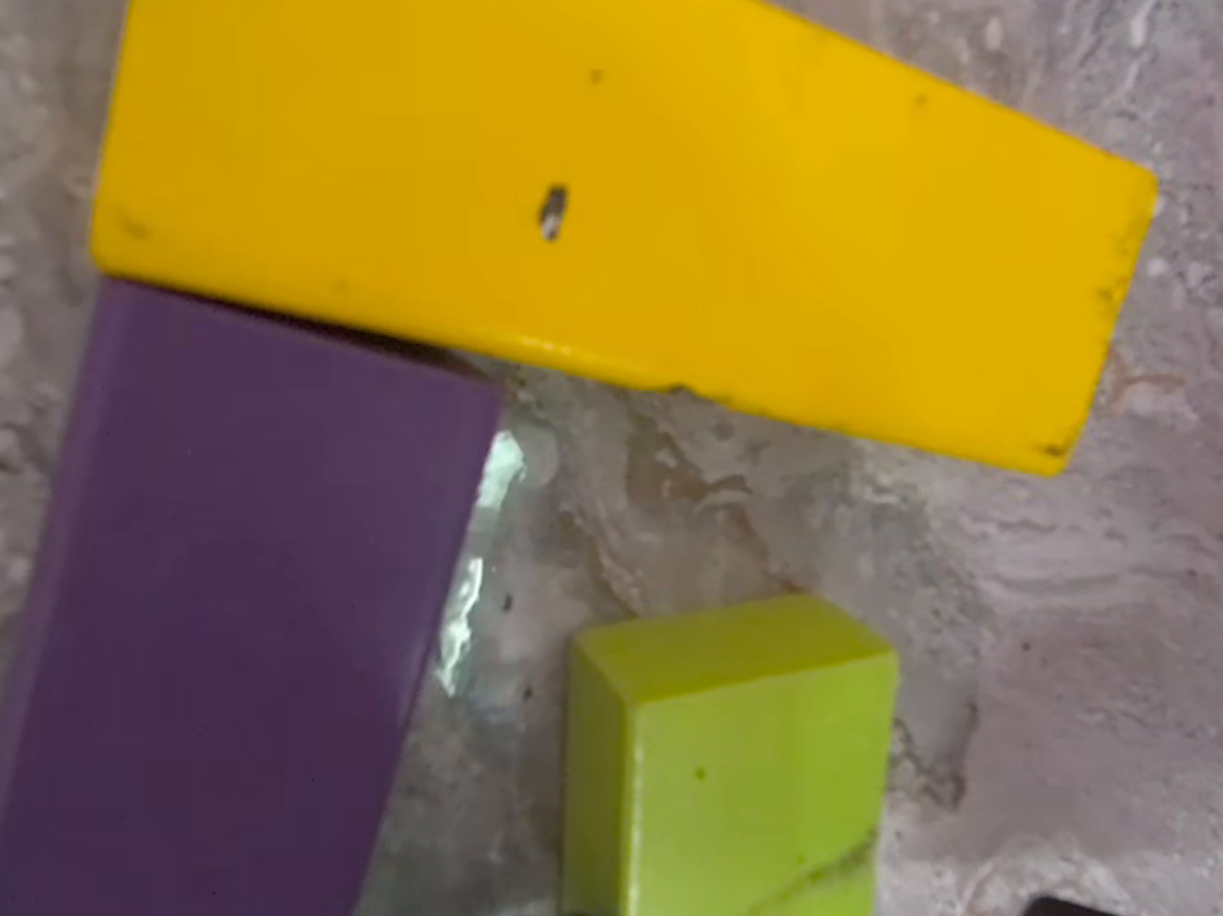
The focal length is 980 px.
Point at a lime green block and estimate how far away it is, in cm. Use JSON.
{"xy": [729, 713], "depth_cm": 8.9}
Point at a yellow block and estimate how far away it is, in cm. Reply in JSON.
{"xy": [460, 129], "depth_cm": 6.7}
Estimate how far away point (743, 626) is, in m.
0.10
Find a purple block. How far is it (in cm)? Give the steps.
Pixel: (276, 448)
Opposite edges: (5, 700), (389, 791)
Span in pixels = √((389 - 5)² + (791 - 700)²) = 395 px
Actual span ≈ 2.8 cm
Distance from the camera = focal length · actual span / span in pixels = 980 · 2.8 / 395 = 6.9 cm
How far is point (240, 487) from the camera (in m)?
0.07
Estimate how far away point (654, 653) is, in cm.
9.3
